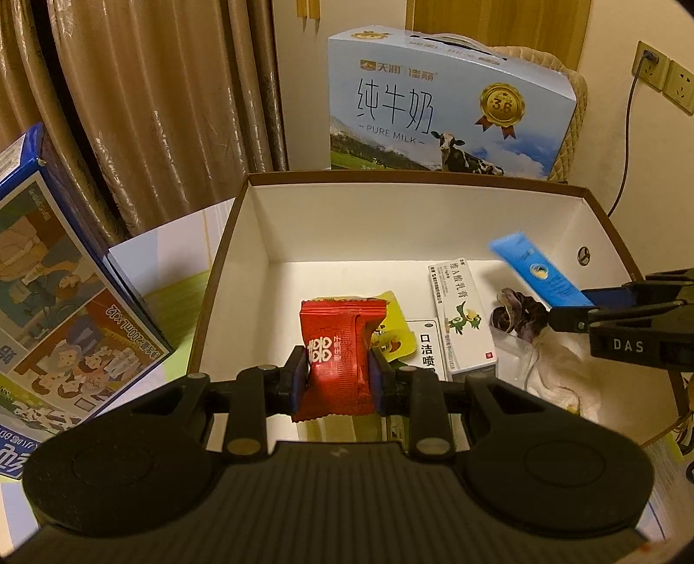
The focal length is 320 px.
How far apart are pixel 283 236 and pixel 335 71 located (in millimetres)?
205

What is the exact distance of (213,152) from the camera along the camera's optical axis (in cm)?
121.9

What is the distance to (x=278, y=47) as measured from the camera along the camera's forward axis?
89.7 centimetres

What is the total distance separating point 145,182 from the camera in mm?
1156

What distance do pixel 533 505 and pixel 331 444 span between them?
0.142 feet

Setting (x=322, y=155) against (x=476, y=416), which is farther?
(x=322, y=155)

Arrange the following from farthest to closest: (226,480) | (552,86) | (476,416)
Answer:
(552,86)
(476,416)
(226,480)

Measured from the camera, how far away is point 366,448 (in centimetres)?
6.1

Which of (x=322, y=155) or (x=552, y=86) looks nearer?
(x=552, y=86)

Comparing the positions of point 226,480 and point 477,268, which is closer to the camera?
point 226,480

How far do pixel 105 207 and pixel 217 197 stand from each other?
1.739 ft

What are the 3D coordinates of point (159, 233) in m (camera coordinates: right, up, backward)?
(-0.241, 0.057, -0.385)

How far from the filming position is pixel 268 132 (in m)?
1.193

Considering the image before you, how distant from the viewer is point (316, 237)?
32.0 centimetres

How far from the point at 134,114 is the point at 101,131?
0.466 feet

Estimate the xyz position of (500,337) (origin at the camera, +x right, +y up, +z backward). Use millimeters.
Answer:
(155, -60, -281)

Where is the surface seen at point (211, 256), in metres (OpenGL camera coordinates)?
(-0.150, 0.023, -0.359)

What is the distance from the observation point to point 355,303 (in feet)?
0.545

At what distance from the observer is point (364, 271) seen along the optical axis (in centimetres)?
34.3

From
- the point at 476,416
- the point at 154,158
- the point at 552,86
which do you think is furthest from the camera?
the point at 154,158

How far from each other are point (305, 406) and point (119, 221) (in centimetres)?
144.7

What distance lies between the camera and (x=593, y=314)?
158mm

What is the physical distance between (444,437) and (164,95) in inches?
50.87
